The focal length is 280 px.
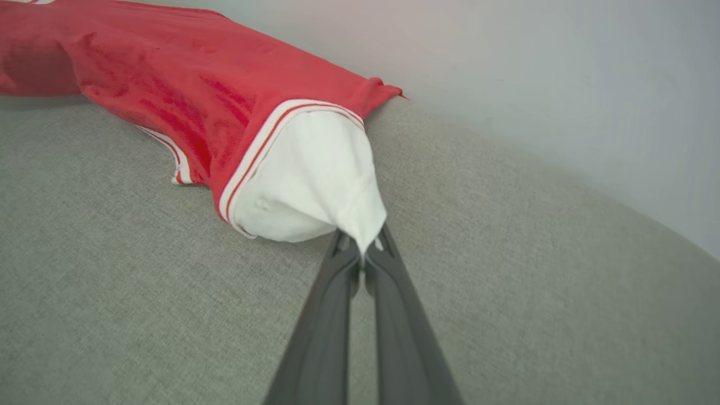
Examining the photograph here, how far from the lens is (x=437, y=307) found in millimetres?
181

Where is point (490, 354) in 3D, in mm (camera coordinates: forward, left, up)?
(170, -84, -99)

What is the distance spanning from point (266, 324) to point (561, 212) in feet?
0.871

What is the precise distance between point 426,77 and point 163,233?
434 mm

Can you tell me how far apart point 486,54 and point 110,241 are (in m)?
0.473

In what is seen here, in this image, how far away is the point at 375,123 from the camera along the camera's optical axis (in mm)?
279

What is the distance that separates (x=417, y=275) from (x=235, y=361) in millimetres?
122

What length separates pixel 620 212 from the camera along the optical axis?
0.893ft

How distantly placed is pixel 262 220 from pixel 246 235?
5.7 cm

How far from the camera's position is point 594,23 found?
31.1 cm

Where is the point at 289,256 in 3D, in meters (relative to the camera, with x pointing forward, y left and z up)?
(0.185, 0.046, -0.039)

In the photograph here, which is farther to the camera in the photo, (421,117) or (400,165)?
(421,117)

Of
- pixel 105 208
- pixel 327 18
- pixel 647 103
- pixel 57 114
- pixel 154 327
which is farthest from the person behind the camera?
pixel 327 18

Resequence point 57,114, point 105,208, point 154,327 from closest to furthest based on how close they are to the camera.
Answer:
1. point 154,327
2. point 105,208
3. point 57,114

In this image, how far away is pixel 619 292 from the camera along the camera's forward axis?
21.1 centimetres

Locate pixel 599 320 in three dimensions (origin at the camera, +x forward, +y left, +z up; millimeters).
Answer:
(195, -178, -91)

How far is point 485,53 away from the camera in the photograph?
0.394 m

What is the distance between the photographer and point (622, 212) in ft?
0.895

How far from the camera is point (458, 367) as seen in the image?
0.536 feet

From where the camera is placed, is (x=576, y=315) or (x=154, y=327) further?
(x=576, y=315)

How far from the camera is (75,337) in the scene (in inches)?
5.77

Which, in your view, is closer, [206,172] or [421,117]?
[206,172]

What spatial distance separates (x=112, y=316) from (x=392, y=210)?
0.627ft
